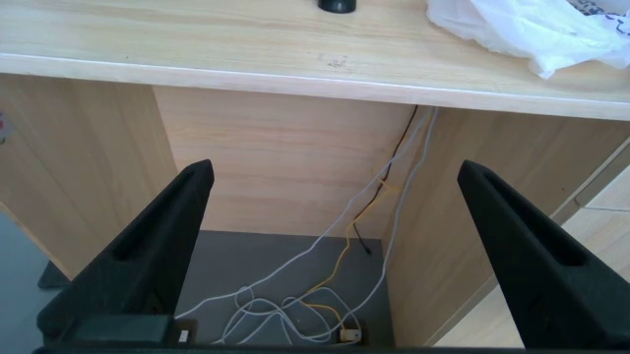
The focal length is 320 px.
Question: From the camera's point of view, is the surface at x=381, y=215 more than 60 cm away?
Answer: Yes

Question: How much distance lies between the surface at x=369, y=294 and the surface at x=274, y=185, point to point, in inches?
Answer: roughly 20.4 in

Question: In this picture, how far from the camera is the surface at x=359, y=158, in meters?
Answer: The camera is 1.001 m from the surface at x=359, y=158.

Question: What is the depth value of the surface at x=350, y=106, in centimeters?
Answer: About 87.1 cm from the camera.

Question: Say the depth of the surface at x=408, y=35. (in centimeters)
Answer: It's 37.9 cm away.

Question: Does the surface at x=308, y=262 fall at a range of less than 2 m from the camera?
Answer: Yes

